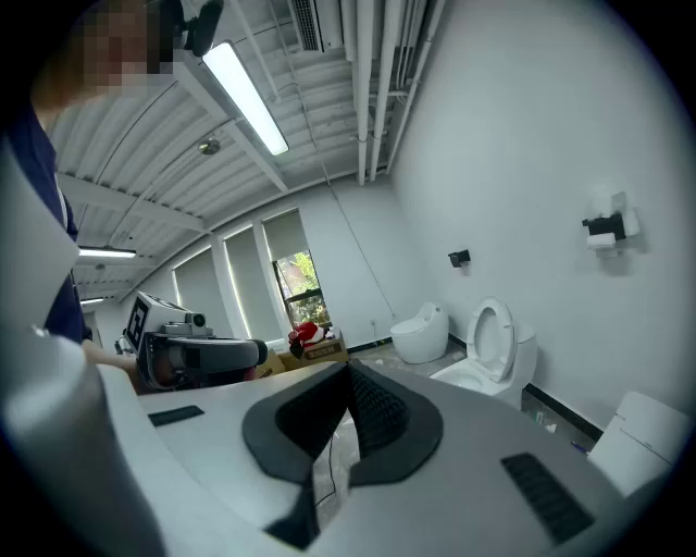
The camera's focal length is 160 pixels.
Compute the norm of the vector from pixel (427, 363) to pixel (357, 271). [feet]
Answer: 5.0 ft
Any raised seat in view? True or false?
Answer: true
